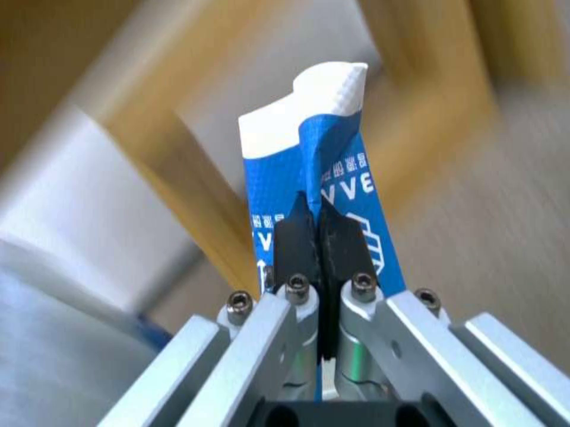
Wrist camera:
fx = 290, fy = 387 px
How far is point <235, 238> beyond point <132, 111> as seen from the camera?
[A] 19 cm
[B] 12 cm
A
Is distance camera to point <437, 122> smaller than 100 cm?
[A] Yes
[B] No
A
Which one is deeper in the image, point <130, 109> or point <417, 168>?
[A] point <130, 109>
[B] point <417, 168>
B
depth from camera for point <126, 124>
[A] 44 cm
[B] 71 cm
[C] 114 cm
A
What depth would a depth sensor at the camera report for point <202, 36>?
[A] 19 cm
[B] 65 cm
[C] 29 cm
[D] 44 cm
D
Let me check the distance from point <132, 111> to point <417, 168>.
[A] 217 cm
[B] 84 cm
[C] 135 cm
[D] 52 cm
D
